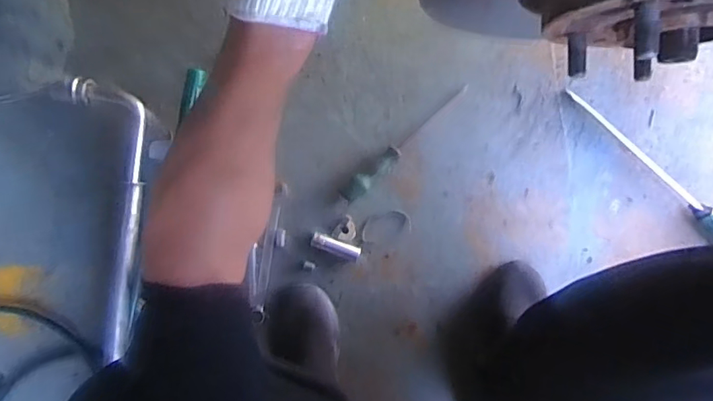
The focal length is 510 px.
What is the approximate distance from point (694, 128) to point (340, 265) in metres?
0.582

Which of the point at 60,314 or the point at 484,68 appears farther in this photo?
the point at 60,314

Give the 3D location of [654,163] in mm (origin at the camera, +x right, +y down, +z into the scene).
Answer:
(457, -57, 780)

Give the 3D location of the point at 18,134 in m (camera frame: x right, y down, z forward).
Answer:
(-0.556, -0.109, 0.836)

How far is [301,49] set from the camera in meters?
0.281

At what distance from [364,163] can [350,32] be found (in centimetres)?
19.9

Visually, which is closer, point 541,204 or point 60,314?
point 541,204

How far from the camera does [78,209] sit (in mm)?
851

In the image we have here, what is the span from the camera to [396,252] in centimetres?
80.9

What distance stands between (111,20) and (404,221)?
0.550 m

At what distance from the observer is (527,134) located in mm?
778

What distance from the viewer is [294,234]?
0.812m

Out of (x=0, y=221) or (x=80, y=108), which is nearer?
(x=80, y=108)

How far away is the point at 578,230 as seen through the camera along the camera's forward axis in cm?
79.1

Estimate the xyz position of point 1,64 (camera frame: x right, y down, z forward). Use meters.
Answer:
(-0.218, -0.084, 0.312)

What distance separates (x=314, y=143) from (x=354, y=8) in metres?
0.211

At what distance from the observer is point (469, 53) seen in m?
0.765

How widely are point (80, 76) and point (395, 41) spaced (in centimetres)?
48.1

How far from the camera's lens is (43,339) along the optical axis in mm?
883

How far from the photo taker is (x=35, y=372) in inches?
35.45

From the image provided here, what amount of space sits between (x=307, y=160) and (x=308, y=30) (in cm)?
53.7
